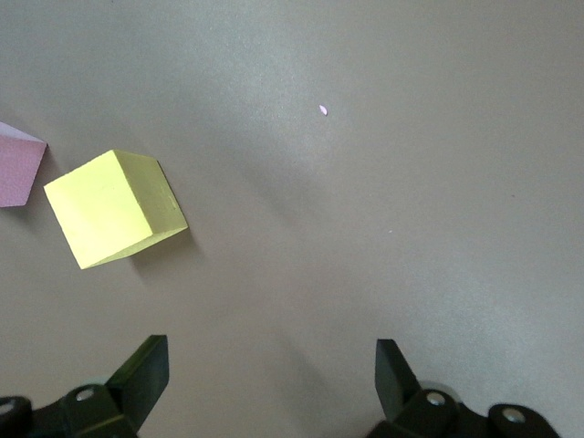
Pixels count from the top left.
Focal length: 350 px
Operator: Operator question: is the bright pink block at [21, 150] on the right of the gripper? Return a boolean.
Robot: False
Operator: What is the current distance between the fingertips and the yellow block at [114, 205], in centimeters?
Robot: 15.1
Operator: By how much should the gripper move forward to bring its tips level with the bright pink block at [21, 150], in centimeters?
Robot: 12.4
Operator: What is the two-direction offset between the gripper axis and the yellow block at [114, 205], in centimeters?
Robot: left: 11.1; up: 6.7
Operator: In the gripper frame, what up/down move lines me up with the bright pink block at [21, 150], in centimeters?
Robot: up: 11.0
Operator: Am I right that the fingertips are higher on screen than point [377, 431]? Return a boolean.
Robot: True
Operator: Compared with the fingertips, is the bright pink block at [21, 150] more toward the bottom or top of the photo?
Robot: Top
